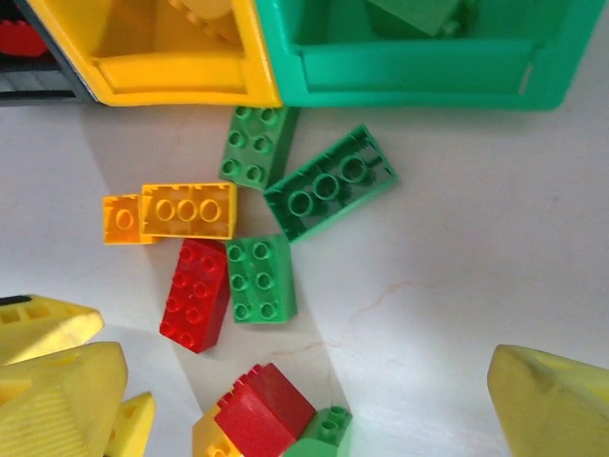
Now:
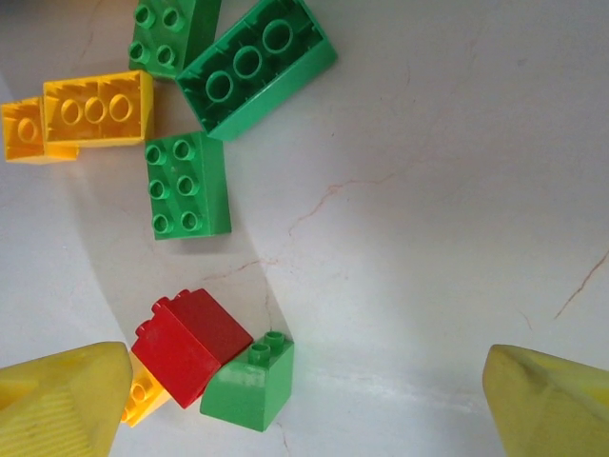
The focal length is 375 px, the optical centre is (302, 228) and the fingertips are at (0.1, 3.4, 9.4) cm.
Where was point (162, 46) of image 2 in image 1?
[250, 165]
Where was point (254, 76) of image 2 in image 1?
[331, 199]
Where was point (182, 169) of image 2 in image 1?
[260, 266]
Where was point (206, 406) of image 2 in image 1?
out of view
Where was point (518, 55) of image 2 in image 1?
[553, 193]
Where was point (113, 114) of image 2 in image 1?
[203, 215]
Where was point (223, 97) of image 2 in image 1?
[302, 212]
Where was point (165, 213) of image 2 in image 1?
[244, 303]
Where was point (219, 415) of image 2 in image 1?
out of view
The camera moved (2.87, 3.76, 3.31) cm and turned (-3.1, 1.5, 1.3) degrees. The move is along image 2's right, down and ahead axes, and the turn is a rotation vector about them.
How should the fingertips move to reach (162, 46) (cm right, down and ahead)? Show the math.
Match in image 1: (250, 165)
Lens distortion: small
Corrected for the turn = (250, 165) rotated by (3.1, -1.5, -1.3) degrees = (238, 145)
Disparity in y = 145 − 46 = 99 px
Pixels from centre = 145 − 228 = -83 px
Depth = (focal length × move down − pixels from centre × move ahead) / disparity = (375 × 3.76 − (-83) × 3.31) / 99 = (1410 − (-274.73)) / 99 = 1684.73 / 99 = 17.0 cm
Right of the camera ≈ -6.4 cm
Down from the camera ≈ -8.4 cm
From the fingertips = (right, down, depth) − fingertips = (-6.4, -8.4, 17.0) − (0.1, 3.4, 9.4) = (-6.5, -11.8, 7.6) cm
Between the fingers? no
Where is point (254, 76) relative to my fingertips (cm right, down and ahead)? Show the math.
Match in image 1: (331, 199)
Lens distortion: small
Corrected for the turn = (331, 199) rotated by (3.1, -1.5, -1.3) degrees = (320, 178)
Disparity in y = 178 − 76 = 102 px
Pixels from centre = 178 − 228 = -50 px
Depth = (focal length × move down − pixels from centre × move ahead) / disparity = (375 × 3.76 − (-50) × 3.31) / 102 = (1410 − (-165.5)) / 102 = 1575.5 / 102 = 15.4 cm
Right of the camera = (x − centre x) × depth / focal length = (254 − 302) × 15.4 / 375 = -2.0 cm
Down from the camera = (y − centre y) × depth / focal length = (76 − 228) × 15.4 / 375 = -6.2 cm
From the fingertips = (right, down, depth) − fingertips = (-2.0, -6.2, 15.4) − (0.1, 3.4, 9.4) = (-2.1, -9.6, 6.0) cm
Between the fingers? no
